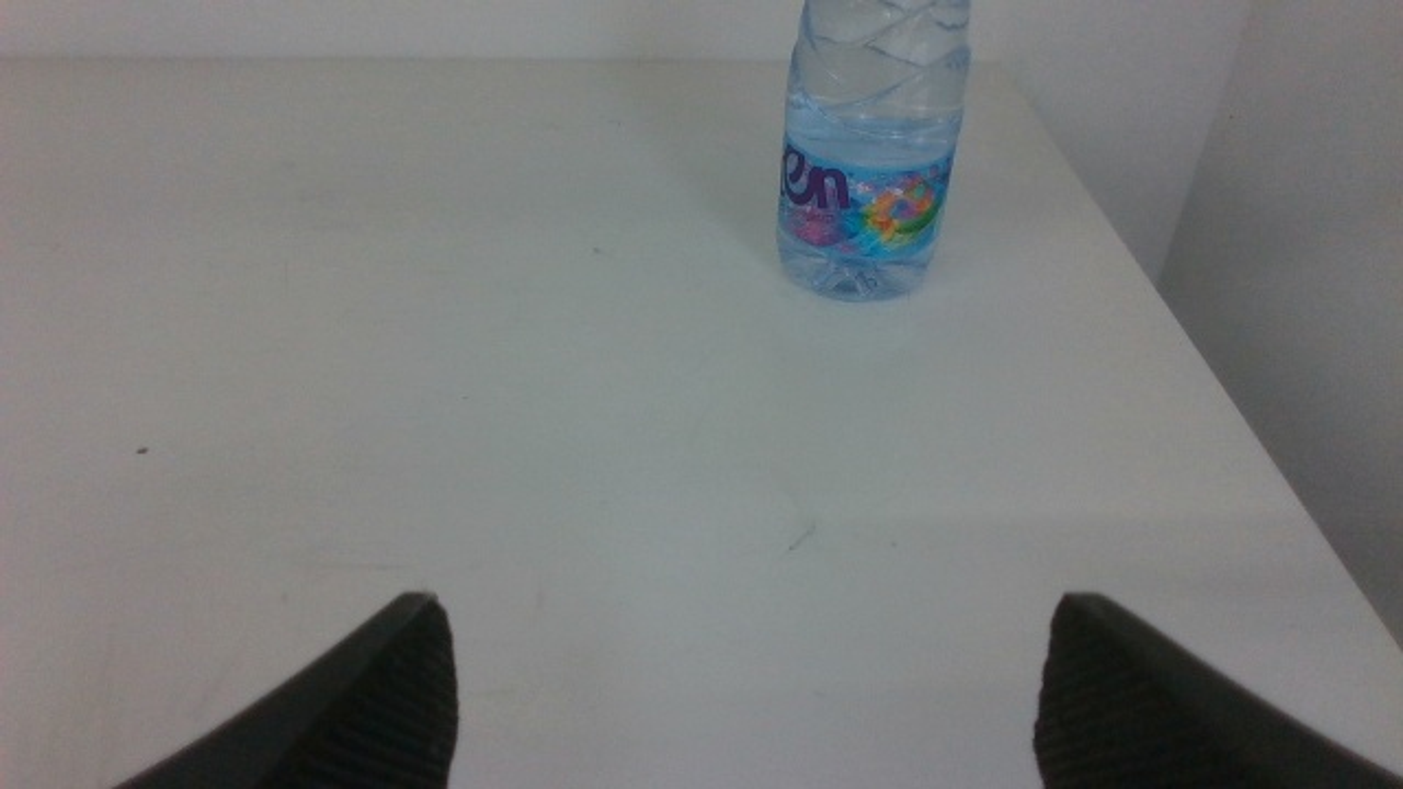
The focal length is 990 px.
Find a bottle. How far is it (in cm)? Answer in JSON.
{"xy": [880, 64], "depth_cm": 34.0}
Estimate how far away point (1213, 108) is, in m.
0.612
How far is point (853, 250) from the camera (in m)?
0.376
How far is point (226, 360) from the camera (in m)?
0.364
